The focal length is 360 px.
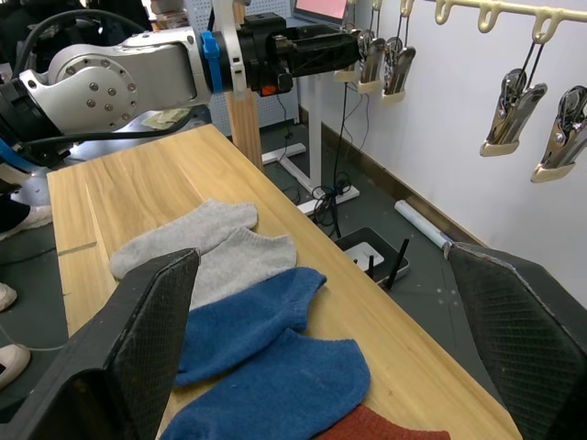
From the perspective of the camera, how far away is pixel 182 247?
1.451ft

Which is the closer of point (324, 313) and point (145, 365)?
point (145, 365)

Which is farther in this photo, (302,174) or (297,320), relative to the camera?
(302,174)

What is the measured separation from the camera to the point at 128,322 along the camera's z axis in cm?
6.4

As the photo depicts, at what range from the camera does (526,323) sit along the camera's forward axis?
70mm

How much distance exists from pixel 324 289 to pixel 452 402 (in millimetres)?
158

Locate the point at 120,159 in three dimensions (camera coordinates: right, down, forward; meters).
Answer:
(-0.320, -0.102, 0.665)

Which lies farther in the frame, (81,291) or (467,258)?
(81,291)

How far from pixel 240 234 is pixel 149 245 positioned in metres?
0.118

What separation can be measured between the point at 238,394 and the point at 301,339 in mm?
73

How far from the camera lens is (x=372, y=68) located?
1.032ft

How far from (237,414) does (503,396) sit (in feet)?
0.808

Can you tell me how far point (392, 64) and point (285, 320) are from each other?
9.47 inches

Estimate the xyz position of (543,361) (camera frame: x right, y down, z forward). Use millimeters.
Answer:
(47, 28, 65)

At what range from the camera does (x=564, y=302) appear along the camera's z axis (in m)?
0.067

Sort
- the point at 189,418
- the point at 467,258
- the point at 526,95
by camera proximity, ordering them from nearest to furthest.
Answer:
the point at 467,258, the point at 526,95, the point at 189,418

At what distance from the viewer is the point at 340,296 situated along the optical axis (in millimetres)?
380

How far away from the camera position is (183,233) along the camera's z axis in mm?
465

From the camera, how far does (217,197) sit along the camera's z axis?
1.770 feet

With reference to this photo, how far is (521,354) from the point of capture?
0.235ft

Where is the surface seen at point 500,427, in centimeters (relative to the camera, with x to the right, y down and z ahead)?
(16.1, 16.5, 27.0)

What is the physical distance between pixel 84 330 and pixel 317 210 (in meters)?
1.278

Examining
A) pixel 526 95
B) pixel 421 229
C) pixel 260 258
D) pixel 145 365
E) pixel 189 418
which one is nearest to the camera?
pixel 145 365
